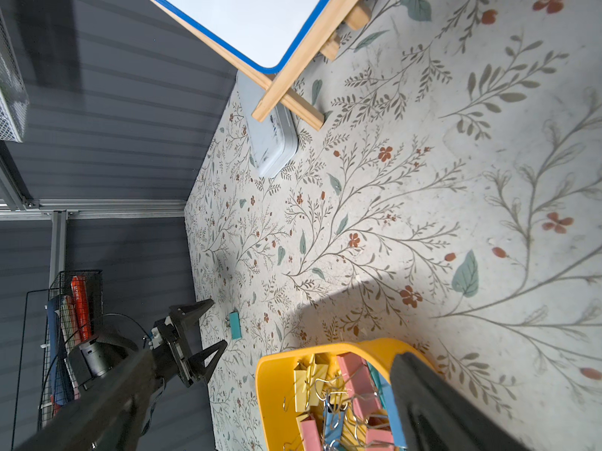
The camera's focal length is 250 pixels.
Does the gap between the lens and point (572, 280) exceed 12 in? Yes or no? No.
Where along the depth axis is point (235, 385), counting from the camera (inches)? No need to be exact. It's 23 in away.
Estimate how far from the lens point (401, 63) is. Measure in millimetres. Roughly 239 mm.
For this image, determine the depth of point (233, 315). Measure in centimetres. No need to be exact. Roughly 56 cm from the viewpoint.
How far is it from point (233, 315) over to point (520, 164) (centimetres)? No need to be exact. They're about 53 cm apart.
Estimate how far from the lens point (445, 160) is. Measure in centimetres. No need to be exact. Roughly 22 cm.
